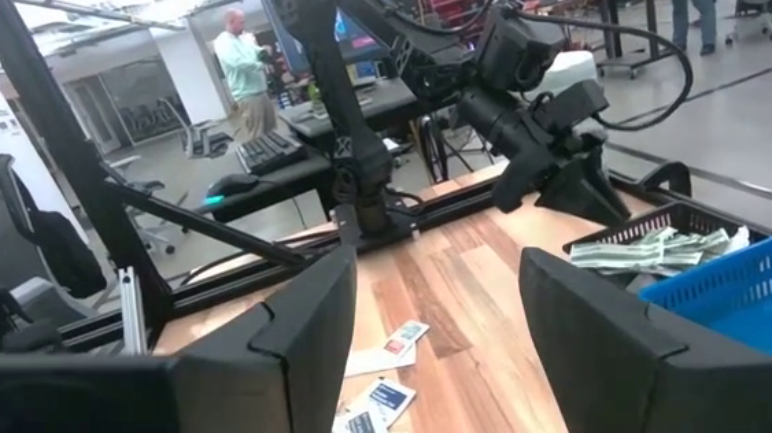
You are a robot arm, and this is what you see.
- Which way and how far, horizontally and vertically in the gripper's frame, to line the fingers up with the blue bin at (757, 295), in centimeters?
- 31.6 centimeters right and 17.7 centimeters down
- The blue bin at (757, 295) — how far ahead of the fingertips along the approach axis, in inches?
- about 9.7 inches
